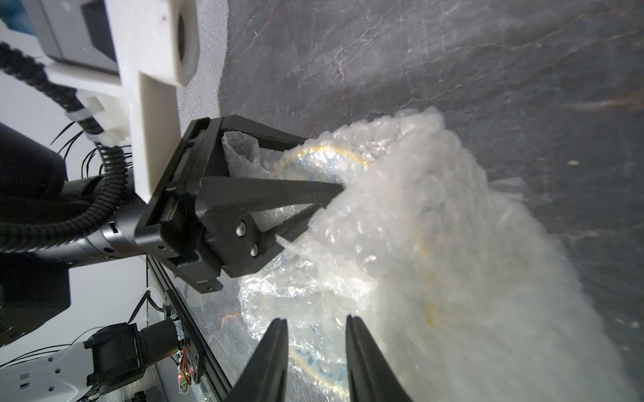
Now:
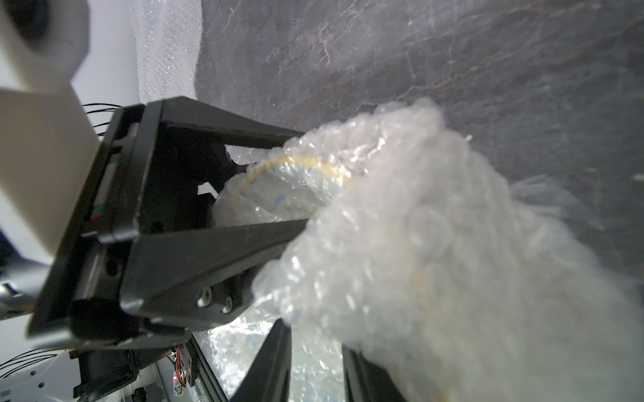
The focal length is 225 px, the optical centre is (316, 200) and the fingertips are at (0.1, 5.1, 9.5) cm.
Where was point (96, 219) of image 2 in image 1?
[175, 182]
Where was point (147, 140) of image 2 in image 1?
[210, 139]
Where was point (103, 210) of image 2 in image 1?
[180, 177]
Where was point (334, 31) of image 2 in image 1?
[347, 54]
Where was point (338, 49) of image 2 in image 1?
[351, 69]
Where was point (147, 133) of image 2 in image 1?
[210, 135]
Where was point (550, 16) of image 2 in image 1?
[509, 50]
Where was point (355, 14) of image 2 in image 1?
[365, 42]
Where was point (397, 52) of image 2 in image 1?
[399, 72]
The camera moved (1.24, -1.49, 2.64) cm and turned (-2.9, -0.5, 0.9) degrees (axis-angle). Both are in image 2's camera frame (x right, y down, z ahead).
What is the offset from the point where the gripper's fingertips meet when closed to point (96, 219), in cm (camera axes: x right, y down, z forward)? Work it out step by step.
Match in image 1: (175, 182)
Lens distortion: small
Without the rotation = (175, 182) rotated by (2.9, 0.5, -0.9) degrees = (177, 173)
Disparity in x = 177 − 96 = 81 px
Pixels from centre = 177 − 316 = -139 px
Depth = (focal length × move right − pixels from centre × move ahead) ÷ disparity = (225 × 1.24 − (-139) × 2.64) ÷ 81 = (279 − (-366.96)) ÷ 81 = 645.96 ÷ 81 = 8.0 cm
Right of the camera = (x − centre x) × depth ÷ focal length = (96 − 316) × 8.0 ÷ 225 = -7.8 cm
Down from the camera = (y − centre y) × depth ÷ focal length = (219 − 200) × 8.0 ÷ 225 = 0.7 cm
From the fingertips = (right, down, depth) − fingertips = (-7.8, 0.7, 8.0) − (0.1, 5.1, 9.5) = (-7.9, -4.4, -1.5) cm
Between the fingers? no
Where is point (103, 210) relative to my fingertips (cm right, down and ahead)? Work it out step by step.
Match in image 1: (180, 177)
Lens distortion: small
Without the rotation = (180, 177) rotated by (2.9, 0.5, -0.9) degrees = (181, 168)
Disparity in x = 181 − 103 = 78 px
Pixels from centre = 181 − 316 = -135 px
Depth = (focal length × move right − pixels from centre × move ahead) ÷ disparity = (225 × 1.24 − (-135) × 2.64) ÷ 78 = (279 − (-356.4)) ÷ 78 = 635.4 ÷ 78 = 8.1 cm
Right of the camera = (x − centre x) × depth ÷ focal length = (103 − 316) × 8.1 ÷ 225 = -7.7 cm
Down from the camera = (y − centre y) × depth ÷ focal length = (210 − 200) × 8.1 ÷ 225 = 0.4 cm
From the fingertips = (right, down, depth) − fingertips = (-7.7, 0.4, 8.1) − (0.1, 5.1, 9.5) = (-7.8, -4.7, -1.4) cm
Between the fingers? no
